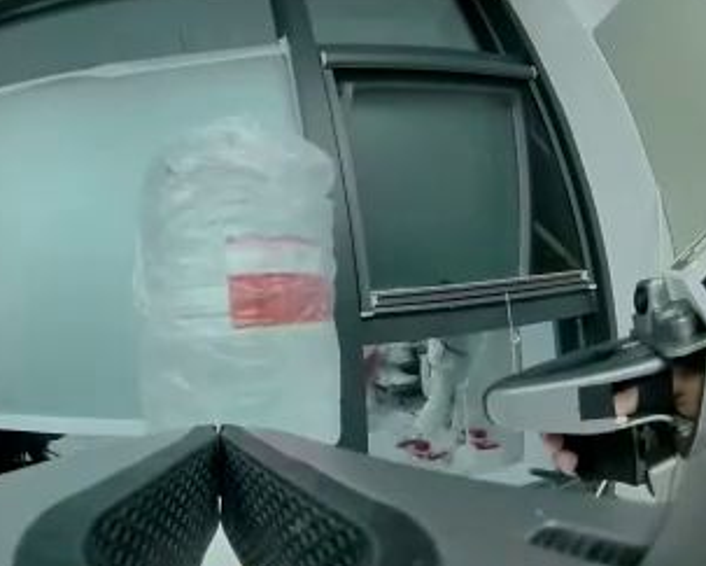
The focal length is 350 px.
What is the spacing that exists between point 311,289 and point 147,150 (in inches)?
34.07

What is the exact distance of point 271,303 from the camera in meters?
0.364

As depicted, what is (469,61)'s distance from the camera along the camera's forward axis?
1.180m

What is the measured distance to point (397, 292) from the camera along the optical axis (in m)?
0.976

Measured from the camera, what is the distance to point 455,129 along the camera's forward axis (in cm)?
130.4

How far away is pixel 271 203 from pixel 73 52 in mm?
1433

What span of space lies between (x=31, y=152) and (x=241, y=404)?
117.8 cm

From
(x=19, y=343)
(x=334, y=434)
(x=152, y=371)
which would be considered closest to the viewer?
(x=152, y=371)

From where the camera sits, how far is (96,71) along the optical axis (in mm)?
877

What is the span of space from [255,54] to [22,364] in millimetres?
1299

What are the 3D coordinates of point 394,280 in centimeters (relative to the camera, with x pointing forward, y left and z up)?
(117.2, -13.3, 0.7)

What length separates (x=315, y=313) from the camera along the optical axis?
399 millimetres

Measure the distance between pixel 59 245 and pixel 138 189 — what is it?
0.311 metres

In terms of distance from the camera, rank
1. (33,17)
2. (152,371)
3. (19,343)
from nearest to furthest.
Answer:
(152,371), (19,343), (33,17)

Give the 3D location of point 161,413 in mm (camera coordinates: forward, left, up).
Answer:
(338, 198, -151)

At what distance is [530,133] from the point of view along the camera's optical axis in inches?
53.02

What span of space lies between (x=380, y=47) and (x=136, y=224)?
99.3cm

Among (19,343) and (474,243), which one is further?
(474,243)

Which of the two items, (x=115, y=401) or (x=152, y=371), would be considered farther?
(x=115, y=401)

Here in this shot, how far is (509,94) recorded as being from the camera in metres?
1.333

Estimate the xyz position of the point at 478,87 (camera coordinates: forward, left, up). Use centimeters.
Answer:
(127.7, -51.4, 70.5)

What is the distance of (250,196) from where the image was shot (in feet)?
1.183

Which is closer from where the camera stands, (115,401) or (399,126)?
(115,401)
